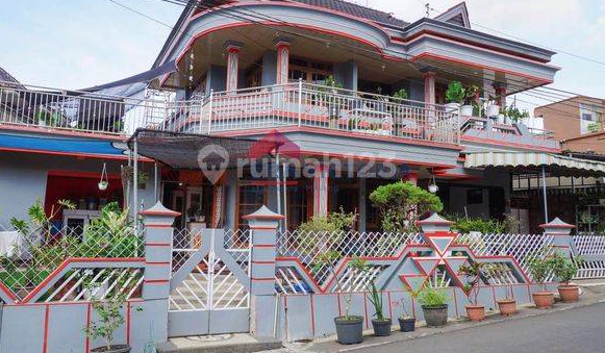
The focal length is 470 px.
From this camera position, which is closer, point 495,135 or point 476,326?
point 476,326

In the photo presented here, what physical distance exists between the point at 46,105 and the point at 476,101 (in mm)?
12370

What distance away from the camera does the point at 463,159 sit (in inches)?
502

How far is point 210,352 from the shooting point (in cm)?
598

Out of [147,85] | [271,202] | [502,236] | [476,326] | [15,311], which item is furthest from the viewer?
[147,85]

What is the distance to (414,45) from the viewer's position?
544 inches

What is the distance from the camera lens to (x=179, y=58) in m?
13.4

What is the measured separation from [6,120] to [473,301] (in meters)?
11.0

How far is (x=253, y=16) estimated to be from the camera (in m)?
10.8

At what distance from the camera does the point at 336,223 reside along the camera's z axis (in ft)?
27.8

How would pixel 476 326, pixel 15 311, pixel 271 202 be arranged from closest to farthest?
1. pixel 15 311
2. pixel 476 326
3. pixel 271 202

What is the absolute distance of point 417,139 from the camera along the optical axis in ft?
37.1

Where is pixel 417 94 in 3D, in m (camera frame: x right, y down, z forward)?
(3.70, -2.67, 15.19)

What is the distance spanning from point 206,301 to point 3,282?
2559mm

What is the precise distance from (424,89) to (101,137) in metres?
9.72

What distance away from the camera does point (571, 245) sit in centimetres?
1036

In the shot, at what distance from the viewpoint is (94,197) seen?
12.1 metres

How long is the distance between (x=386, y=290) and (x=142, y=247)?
3.83m

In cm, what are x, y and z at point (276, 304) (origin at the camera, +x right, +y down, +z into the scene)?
(-37, 182, 673)

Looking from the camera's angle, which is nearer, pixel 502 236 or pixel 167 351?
pixel 167 351

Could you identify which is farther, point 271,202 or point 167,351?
point 271,202

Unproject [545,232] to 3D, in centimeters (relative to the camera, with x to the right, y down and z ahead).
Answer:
(502, 116, 983)

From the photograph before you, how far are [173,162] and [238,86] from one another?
4360 mm
